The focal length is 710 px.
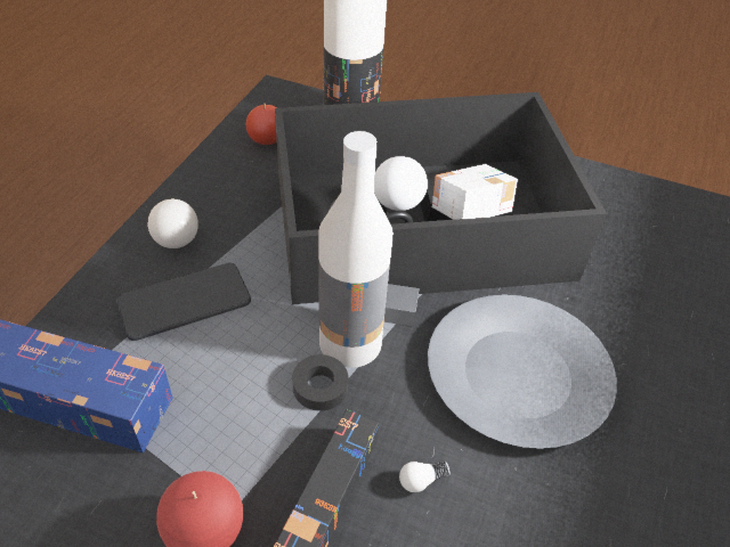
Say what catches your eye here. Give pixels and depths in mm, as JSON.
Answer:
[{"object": "phone", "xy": [183, 301], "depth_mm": 882}, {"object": "plate", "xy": [521, 372], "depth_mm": 840}, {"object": "ball", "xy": [172, 223], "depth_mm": 909}, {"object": "bulb", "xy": [422, 474], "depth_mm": 719}]

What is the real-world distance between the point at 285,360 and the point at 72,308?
0.29 metres

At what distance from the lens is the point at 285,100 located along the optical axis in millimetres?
1206

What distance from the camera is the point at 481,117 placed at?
1.04 meters

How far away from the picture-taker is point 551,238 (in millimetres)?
878

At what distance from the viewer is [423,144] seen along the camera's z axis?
1.06m

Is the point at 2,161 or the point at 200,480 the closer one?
the point at 200,480

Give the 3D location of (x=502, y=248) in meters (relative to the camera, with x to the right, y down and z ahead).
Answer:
(0.168, -0.030, 0.879)

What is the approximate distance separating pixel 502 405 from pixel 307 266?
0.28 m

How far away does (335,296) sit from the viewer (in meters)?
0.75

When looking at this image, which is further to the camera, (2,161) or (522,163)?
(2,161)

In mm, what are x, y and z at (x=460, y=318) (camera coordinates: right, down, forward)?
(117, 55, 875)

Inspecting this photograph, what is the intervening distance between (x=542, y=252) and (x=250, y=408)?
407 mm

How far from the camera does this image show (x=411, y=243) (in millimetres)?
847

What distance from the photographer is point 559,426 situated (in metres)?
0.78

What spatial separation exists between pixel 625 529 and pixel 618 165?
1.87 metres

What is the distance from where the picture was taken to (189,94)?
258.4 centimetres
